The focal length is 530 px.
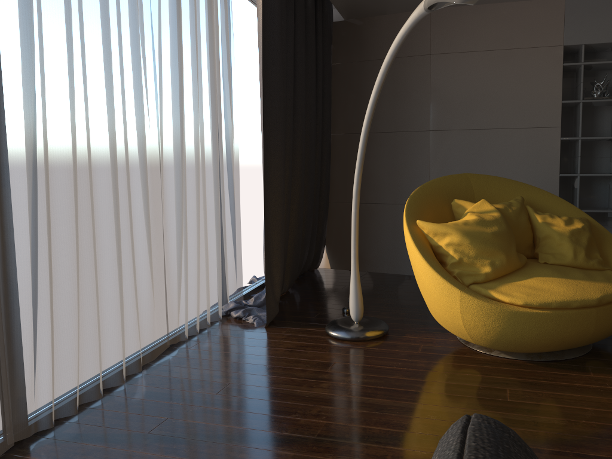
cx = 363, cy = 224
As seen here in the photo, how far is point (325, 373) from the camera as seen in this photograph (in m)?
2.68

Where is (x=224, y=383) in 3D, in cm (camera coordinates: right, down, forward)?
(-68, 78, 256)

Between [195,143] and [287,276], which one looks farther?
[287,276]

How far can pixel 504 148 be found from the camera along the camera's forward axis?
4.78 meters

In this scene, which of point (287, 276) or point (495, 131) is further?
point (495, 131)

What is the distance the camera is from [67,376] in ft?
7.19

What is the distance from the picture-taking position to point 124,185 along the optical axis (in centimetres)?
257

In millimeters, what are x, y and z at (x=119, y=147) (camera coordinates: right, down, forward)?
(-1179, -369, 2542)

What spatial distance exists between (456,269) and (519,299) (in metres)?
0.38

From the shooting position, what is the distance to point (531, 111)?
4688 millimetres

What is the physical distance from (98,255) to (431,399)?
1.66 metres

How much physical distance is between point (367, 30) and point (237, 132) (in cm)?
194

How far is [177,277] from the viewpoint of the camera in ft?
9.98

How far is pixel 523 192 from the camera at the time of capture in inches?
145

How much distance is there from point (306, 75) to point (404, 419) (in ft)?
10.4

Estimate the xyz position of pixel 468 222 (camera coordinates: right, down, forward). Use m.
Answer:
(0.60, -0.01, 3.00)

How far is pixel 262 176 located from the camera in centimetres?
466

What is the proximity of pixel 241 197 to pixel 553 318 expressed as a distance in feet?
8.47

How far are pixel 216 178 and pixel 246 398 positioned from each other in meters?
1.63

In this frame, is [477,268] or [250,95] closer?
[477,268]

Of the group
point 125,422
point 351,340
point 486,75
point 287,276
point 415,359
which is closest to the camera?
point 125,422

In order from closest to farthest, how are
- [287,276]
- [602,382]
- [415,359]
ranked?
[602,382]
[415,359]
[287,276]

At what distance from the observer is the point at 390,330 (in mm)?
3398
